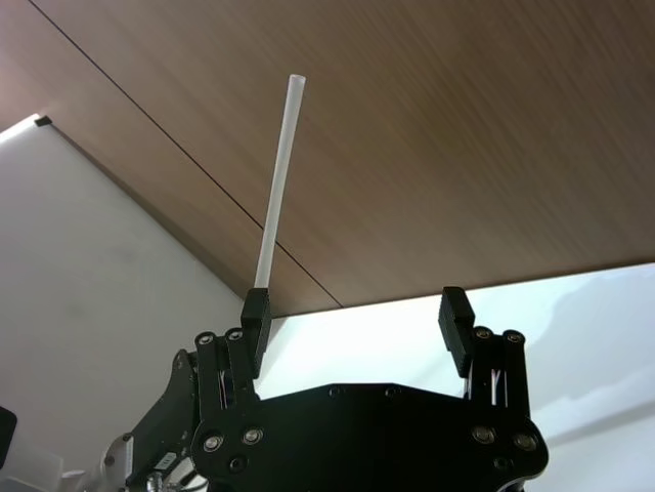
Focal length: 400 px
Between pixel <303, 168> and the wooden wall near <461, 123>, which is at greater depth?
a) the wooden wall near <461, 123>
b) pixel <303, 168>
b
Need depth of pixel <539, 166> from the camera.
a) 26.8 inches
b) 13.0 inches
b
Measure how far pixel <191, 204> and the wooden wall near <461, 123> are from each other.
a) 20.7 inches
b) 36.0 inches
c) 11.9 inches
a
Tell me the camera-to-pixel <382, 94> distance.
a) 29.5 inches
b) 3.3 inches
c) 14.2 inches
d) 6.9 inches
c
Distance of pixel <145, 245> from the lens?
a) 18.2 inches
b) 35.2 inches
b
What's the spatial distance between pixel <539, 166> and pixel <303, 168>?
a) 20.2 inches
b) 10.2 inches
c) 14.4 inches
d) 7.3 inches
b
